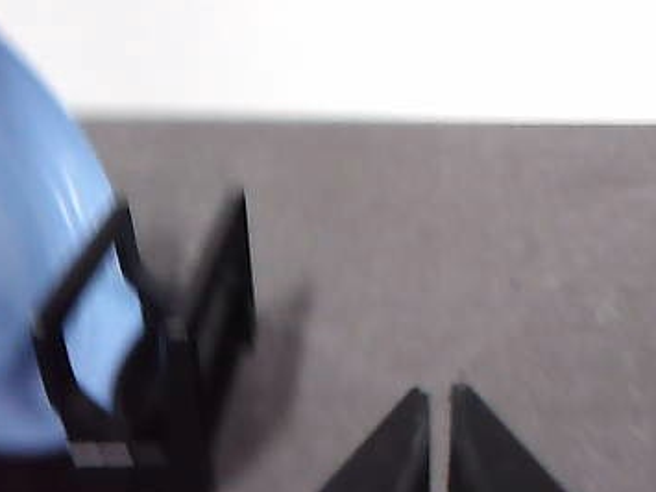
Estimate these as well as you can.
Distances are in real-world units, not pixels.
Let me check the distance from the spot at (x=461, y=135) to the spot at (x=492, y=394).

roughly 35.6 cm

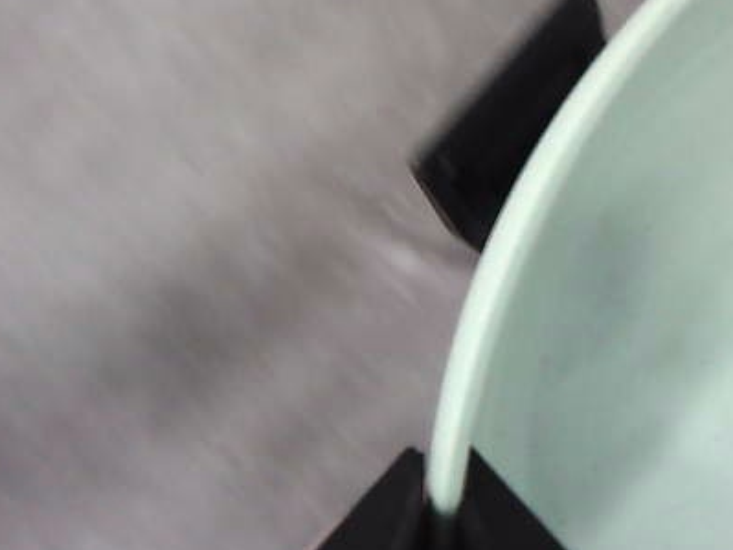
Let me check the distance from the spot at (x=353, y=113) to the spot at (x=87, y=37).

roughly 20.0 cm

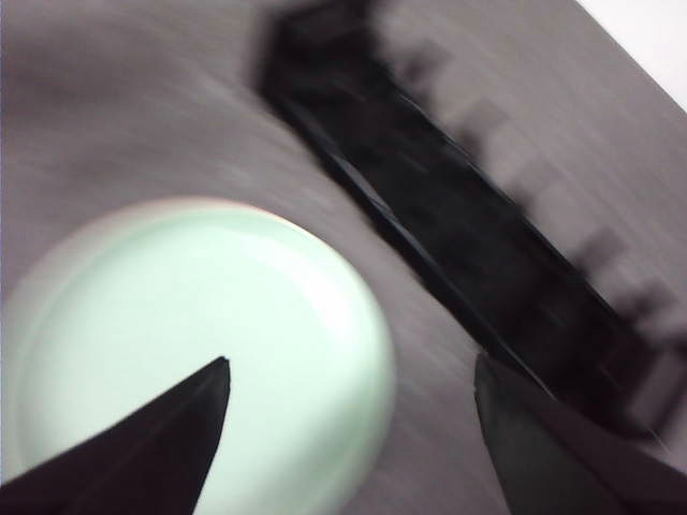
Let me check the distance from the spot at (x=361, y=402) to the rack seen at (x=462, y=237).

roughly 14.7 cm

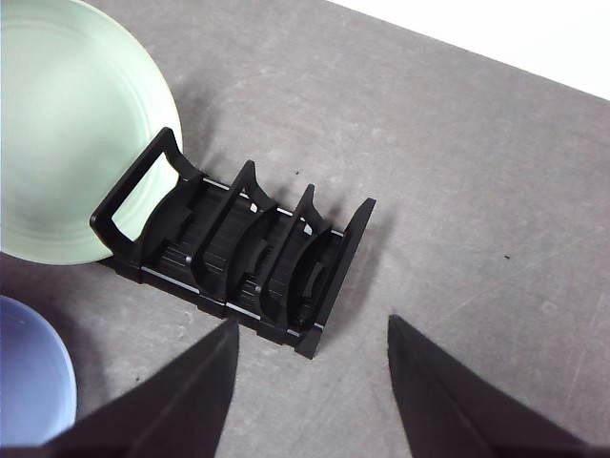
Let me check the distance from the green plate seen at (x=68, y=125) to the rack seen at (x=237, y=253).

roughly 17.0 cm

